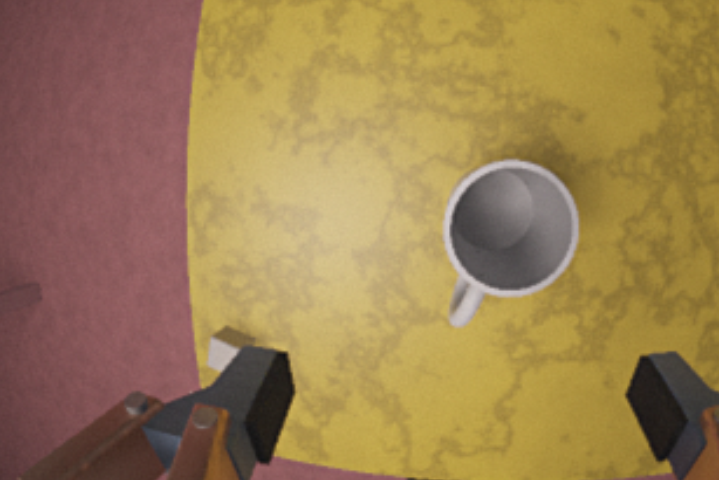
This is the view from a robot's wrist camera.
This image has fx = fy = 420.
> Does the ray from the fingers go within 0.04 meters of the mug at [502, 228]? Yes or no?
No
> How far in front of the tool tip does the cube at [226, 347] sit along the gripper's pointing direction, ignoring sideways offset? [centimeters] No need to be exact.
Along where the gripper points, the separation between its tips and the cube at [226, 347] is 18 centimeters.
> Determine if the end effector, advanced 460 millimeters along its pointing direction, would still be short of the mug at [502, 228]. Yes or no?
No
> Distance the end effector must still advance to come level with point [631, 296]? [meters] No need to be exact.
The along-axis distance from the fingertips to point [631, 296] works out to 0.20 meters.
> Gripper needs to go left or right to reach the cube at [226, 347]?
Relative to my fingers, the cube at [226, 347] is on my left.
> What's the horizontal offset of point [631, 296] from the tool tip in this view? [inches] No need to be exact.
Laterally, point [631, 296] lies away from the gripper tips by 6 inches to the right.
